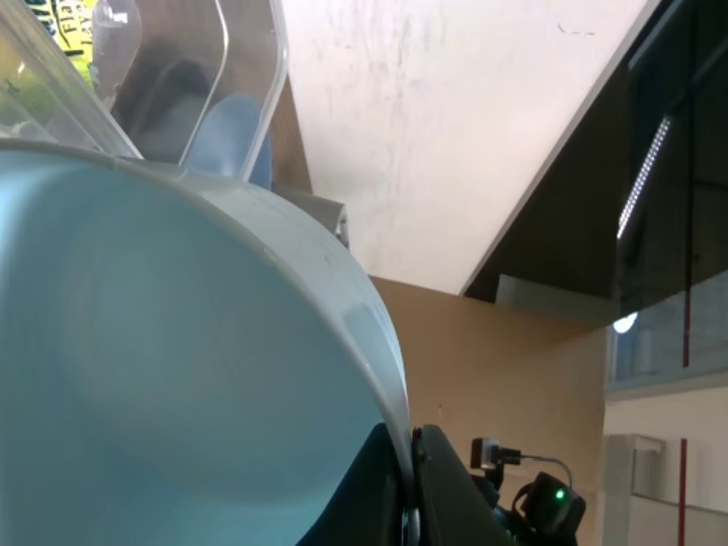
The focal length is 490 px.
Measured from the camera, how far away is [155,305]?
137 mm

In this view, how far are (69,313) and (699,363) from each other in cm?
283.7

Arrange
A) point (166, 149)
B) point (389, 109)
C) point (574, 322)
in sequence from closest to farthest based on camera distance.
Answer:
point (166, 149), point (389, 109), point (574, 322)

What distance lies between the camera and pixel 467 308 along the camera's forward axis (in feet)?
4.19

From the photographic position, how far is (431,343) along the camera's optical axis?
1249 millimetres

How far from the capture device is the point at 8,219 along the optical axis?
11.8 cm

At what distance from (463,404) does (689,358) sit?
6.136ft

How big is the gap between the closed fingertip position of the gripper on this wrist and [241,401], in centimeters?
6.4

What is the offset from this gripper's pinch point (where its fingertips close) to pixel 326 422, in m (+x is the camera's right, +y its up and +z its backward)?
(-0.016, -0.007, -0.042)

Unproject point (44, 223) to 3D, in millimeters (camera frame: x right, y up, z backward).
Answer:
(-76, 12, -123)

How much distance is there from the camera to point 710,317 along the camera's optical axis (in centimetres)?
226.3

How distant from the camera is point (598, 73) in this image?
0.52 meters

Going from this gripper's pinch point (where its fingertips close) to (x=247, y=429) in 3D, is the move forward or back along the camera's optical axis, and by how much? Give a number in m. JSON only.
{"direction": "forward", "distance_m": 0.052}

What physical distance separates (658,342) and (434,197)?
2379 mm

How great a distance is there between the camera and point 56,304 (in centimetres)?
13.9

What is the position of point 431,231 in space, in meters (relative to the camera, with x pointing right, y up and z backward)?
(0.136, 0.083, -0.975)

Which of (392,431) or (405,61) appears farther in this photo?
(405,61)

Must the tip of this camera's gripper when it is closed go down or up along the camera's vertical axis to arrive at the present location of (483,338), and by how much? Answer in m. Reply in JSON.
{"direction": "down", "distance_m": 0.136}

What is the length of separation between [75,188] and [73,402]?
0.07 m

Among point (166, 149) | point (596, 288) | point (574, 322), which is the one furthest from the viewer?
point (574, 322)

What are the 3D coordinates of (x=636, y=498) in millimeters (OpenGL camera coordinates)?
(1591, -1318, -2741)

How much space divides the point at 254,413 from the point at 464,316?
3.829ft

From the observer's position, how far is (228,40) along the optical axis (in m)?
0.28

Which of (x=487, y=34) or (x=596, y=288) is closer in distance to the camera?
(x=487, y=34)

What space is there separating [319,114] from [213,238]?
61.8 cm

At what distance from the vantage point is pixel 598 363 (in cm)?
122.1

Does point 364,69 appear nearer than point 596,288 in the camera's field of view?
Yes
